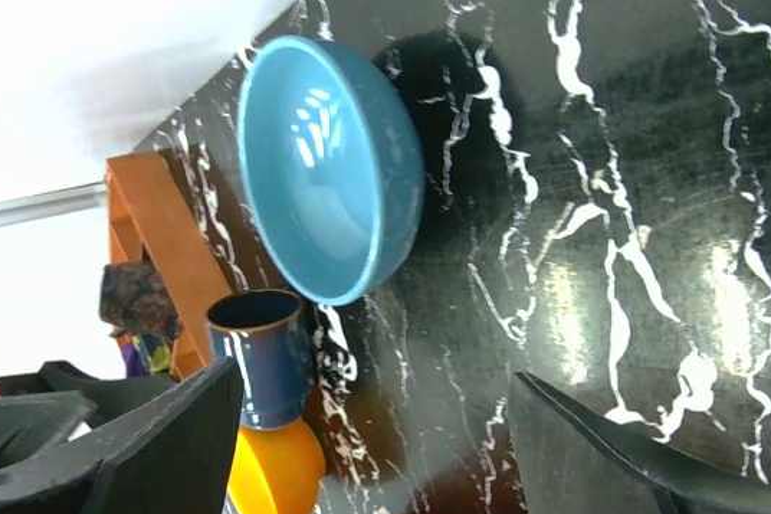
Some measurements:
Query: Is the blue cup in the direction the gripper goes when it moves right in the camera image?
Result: no
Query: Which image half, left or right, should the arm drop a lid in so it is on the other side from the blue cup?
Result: right
